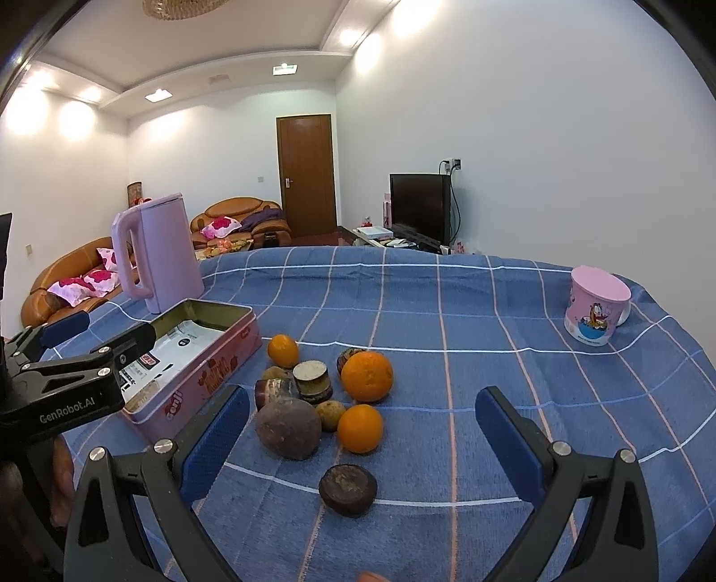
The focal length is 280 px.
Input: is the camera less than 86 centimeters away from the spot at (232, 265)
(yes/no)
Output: Yes.
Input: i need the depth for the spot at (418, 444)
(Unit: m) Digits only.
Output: 0.196
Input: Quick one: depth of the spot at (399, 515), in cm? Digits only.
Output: 14.2
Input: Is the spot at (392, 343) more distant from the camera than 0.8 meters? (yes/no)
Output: No.
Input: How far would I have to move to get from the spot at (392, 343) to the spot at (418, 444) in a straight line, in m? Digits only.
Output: 0.147
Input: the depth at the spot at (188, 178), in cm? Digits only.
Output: 327.9
